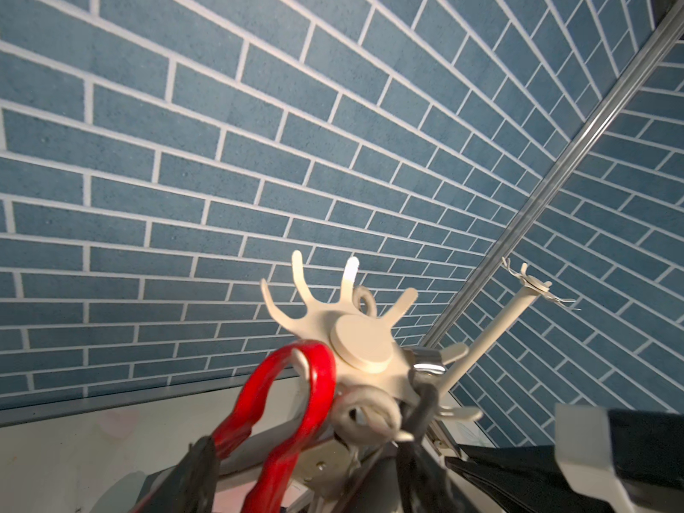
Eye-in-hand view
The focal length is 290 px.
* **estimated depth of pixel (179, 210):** 34.6 cm.
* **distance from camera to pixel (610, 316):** 69.3 cm.
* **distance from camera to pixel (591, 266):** 72.3 cm.
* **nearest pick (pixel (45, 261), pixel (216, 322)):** Pixel (45, 261).
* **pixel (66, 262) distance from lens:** 30.6 cm.
